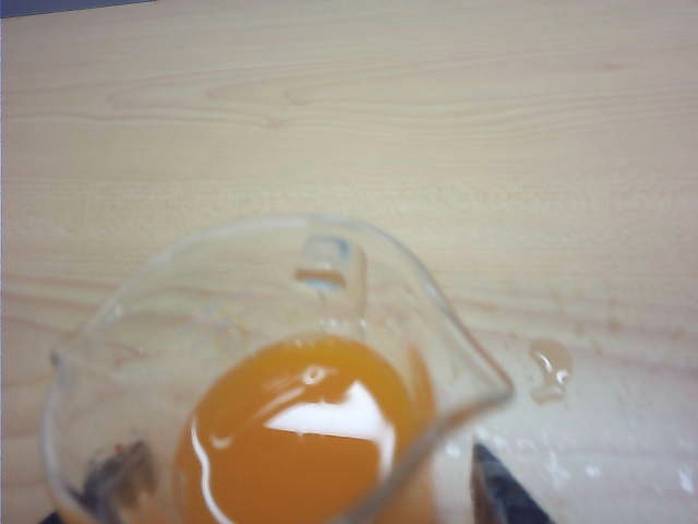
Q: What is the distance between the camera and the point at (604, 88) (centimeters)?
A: 23.0 cm from the camera.
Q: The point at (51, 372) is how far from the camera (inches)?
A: I'd estimate 6.1 in.
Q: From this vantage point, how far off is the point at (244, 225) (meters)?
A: 0.196 m or so.
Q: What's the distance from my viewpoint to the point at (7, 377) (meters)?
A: The point at (7, 377) sits about 0.157 m away.
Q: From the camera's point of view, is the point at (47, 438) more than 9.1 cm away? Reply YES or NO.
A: YES.
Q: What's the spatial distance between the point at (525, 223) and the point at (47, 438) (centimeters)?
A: 16.2 cm or so.
